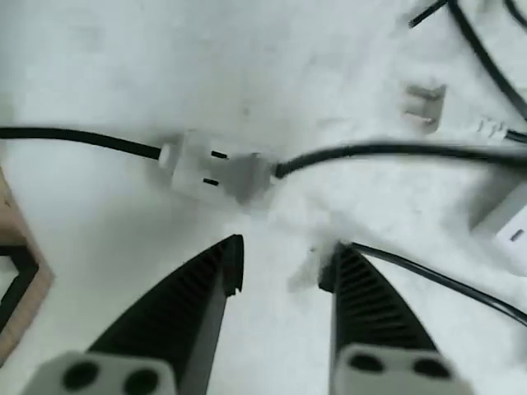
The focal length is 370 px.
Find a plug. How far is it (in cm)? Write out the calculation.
Location: (216, 170)
Endpoints: (159, 156), (275, 184)
Span in pixels = √((275 − 159)² + (184 − 156)²) = 119 px
True span ≈ 5.4 cm
Depth = focal length × true span ÷ span in pixels = 370 × 5.4 ÷ 119 = 16.8 cm
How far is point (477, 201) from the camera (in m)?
0.18
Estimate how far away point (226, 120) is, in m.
0.18
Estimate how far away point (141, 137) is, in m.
0.17
